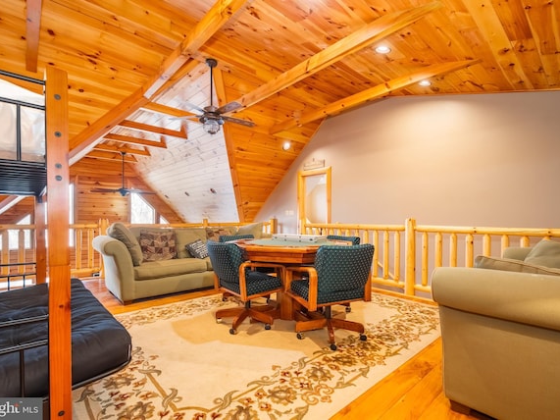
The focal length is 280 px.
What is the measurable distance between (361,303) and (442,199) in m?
2.18

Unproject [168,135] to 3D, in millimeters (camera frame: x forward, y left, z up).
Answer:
(5719, 2235, 1483)

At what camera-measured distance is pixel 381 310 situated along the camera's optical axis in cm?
308

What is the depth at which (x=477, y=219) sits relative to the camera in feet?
12.9

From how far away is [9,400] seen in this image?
3.36 ft

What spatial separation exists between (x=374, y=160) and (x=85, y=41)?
14.5 ft

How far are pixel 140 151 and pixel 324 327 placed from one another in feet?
21.5

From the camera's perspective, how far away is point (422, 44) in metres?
2.82

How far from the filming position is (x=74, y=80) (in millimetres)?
3689

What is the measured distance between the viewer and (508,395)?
127cm

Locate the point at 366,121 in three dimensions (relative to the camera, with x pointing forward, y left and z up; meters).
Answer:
(5.14, -1.59, 1.63)

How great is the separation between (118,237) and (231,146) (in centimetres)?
257

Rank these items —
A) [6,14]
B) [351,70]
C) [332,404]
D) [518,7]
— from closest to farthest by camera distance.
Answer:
[332,404] → [518,7] → [6,14] → [351,70]

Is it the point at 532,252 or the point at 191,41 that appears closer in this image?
the point at 532,252

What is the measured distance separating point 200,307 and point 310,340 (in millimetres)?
1445

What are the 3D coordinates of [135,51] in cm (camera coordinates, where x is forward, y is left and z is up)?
(355, 178, 196)

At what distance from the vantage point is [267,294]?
2.56m

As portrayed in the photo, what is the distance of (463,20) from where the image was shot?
2.29 metres

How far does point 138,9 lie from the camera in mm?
2946

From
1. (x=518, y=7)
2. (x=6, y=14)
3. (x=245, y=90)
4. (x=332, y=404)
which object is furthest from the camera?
(x=245, y=90)

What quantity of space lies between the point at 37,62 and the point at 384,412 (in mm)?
4784

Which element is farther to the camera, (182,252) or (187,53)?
(182,252)
